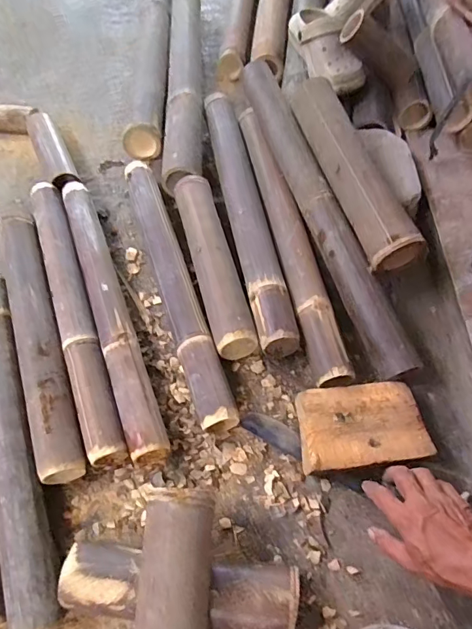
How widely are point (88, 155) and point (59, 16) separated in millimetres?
516

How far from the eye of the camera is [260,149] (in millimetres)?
854

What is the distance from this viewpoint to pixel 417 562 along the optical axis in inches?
17.79

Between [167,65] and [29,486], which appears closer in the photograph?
[29,486]

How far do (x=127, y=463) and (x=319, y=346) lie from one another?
0.326 meters

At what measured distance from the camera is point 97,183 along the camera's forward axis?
900 mm

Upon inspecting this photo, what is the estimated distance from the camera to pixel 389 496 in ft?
1.651

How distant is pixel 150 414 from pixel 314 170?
48.7 centimetres

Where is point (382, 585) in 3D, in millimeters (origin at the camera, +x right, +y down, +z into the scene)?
(182, 337, 514)

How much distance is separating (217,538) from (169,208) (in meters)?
0.586

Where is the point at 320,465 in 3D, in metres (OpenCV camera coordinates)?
(0.109, 0.198, 0.550)

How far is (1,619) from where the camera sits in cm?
46.7

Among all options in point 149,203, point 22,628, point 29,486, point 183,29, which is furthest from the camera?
point 183,29

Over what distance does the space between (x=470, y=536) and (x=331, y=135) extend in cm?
61.2

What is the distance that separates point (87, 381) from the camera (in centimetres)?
61.2

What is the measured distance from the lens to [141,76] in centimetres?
95.0

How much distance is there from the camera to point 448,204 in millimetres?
798

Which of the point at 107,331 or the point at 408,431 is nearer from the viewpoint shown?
the point at 408,431

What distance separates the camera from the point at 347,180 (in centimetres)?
71.0

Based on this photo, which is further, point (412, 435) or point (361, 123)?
point (361, 123)

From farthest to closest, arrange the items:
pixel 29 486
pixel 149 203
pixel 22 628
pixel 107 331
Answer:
pixel 149 203, pixel 107 331, pixel 29 486, pixel 22 628

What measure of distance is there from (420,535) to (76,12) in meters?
1.400

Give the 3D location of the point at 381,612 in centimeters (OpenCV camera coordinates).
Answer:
(17.6, 36.0, 49.6)
